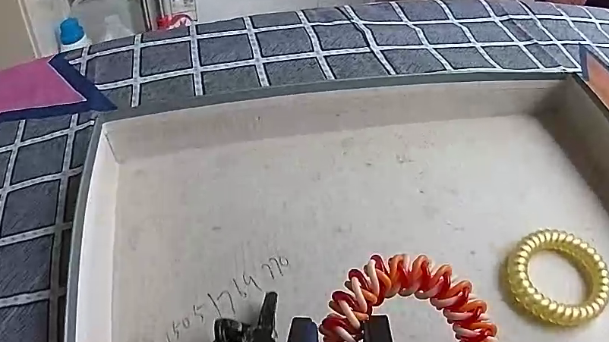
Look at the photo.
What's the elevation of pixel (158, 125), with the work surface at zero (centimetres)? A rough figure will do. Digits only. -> 2
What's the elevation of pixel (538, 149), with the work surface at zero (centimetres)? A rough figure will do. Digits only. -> 0
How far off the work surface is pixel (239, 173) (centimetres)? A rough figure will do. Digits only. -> 0
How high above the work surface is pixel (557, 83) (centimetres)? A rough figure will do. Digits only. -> 3
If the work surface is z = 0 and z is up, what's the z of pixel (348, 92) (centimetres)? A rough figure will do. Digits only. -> 3
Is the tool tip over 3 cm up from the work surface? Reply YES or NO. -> YES
